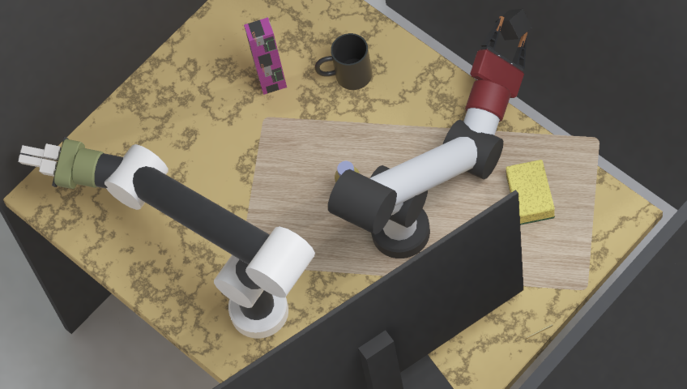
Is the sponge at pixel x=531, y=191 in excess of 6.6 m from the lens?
no
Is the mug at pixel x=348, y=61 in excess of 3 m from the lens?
yes
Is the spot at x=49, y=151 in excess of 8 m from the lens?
no
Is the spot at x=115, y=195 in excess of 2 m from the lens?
yes
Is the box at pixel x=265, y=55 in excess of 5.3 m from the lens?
no
